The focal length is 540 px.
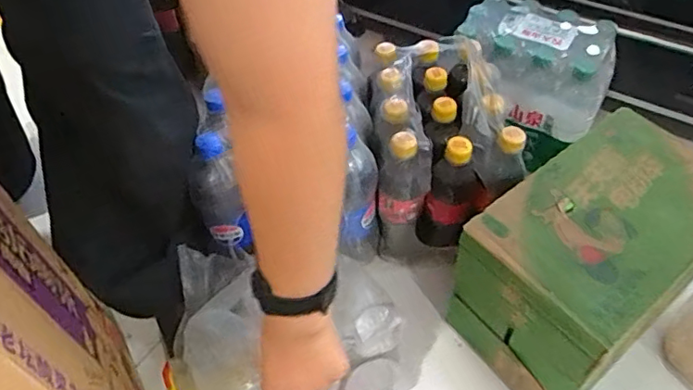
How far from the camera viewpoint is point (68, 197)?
1.909ft

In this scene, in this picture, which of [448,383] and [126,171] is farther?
[448,383]

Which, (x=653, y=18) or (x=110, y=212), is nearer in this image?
(x=110, y=212)

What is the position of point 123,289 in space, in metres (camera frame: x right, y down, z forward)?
(-0.284, 0.119, 0.714)

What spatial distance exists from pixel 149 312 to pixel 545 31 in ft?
2.28

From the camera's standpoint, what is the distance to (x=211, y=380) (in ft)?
1.74

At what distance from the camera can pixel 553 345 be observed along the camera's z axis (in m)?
0.56

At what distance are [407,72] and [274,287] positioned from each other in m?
0.42

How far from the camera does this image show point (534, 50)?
776mm

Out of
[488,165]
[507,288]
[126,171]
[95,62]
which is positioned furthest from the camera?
[488,165]

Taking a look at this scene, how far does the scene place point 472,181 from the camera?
683 mm

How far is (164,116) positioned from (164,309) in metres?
0.36

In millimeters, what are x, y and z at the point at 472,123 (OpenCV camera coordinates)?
(150, -86, 636)

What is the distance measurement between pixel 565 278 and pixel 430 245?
23.7 cm

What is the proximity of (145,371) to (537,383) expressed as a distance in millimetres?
487

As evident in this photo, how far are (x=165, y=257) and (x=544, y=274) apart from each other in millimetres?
452

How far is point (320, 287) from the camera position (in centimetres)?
39.9

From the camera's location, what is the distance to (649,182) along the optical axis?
2.003 ft

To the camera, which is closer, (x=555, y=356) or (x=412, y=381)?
(x=555, y=356)

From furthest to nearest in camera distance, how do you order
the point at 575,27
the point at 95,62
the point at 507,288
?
the point at 575,27, the point at 507,288, the point at 95,62

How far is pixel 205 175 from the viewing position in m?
0.65

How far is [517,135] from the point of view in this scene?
64.0 centimetres

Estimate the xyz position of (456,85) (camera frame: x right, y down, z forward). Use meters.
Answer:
(0.160, -0.160, 0.770)
